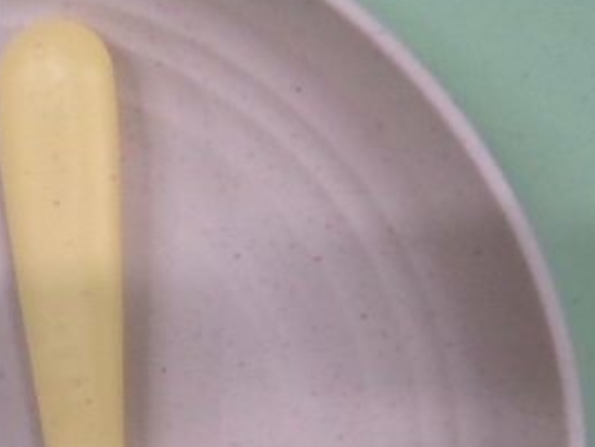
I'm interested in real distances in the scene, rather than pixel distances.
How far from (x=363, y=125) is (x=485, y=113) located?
0.03m

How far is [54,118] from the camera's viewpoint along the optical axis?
138 mm

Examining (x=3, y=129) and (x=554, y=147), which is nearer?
(x=3, y=129)

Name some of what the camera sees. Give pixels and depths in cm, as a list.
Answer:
- round pale plate [370,350]: 15.7 cm
- pale yellow fork [69,350]: 13.9 cm

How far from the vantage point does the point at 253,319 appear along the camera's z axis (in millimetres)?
155

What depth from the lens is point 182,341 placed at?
15.3 centimetres

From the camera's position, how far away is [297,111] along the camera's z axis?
6.03 inches

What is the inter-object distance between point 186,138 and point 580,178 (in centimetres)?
7.2

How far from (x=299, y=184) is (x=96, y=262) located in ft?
0.13

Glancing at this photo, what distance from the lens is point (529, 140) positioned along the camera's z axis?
16.8 cm

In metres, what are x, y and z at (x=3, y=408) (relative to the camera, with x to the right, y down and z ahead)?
(-0.053, 0.033, 0.147)

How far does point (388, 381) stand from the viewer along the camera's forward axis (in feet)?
0.52

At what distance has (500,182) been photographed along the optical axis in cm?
13.8

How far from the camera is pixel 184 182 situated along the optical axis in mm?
155

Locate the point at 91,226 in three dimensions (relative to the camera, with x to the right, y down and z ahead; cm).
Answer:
(-3.4, 0.0, 14.0)

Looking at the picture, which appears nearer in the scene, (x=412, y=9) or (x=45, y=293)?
(x=45, y=293)

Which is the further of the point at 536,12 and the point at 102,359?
the point at 536,12

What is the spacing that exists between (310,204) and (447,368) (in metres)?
0.04
